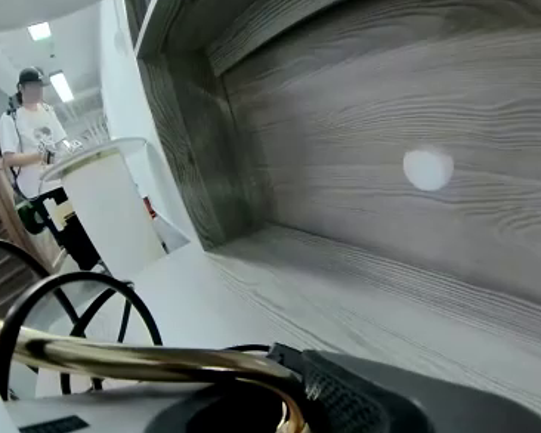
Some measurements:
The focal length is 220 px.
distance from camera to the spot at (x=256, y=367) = 3.1 in.
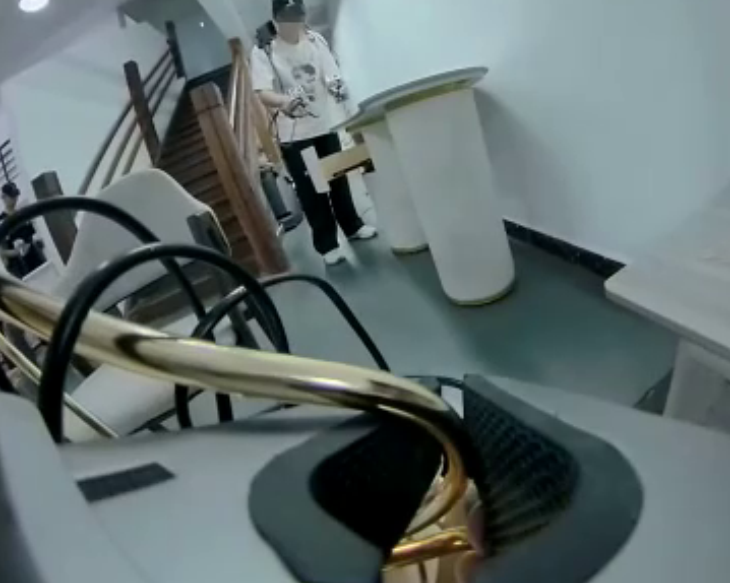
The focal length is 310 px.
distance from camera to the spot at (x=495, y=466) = 3.5 in.
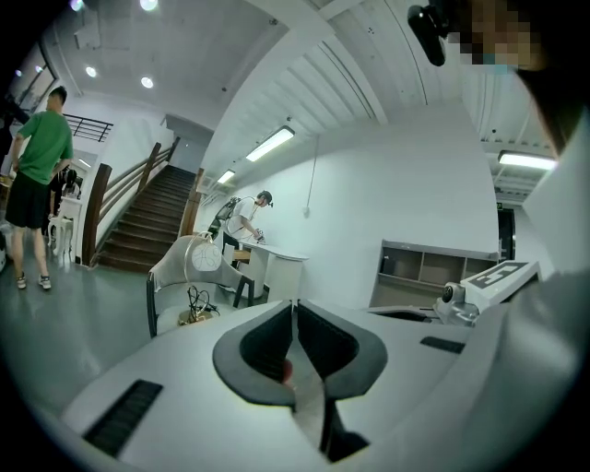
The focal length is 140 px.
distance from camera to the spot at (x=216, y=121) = 144.7 in.
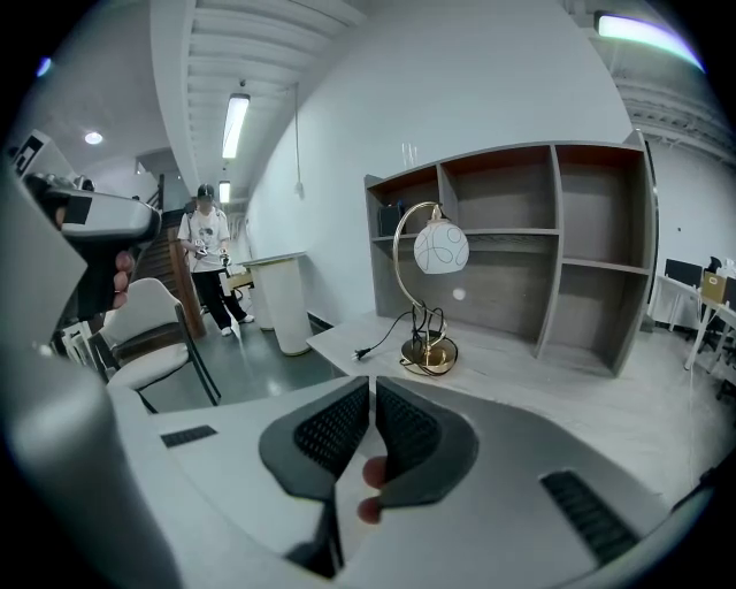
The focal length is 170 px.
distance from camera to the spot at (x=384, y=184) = 23.4 in.
